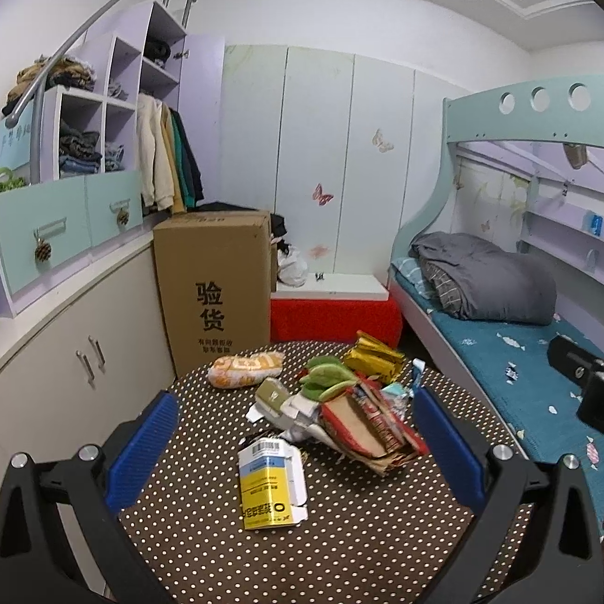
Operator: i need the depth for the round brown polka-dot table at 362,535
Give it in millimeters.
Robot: Roughly 227 mm.
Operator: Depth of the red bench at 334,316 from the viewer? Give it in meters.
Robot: Roughly 1.575 m.
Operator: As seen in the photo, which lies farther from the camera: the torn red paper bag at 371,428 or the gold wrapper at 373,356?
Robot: The gold wrapper.
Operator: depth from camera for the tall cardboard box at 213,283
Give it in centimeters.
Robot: Roughly 108.2 cm.
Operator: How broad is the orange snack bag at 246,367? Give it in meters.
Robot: Roughly 0.047 m.
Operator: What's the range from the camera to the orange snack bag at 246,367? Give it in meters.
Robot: Roughly 0.417 m.
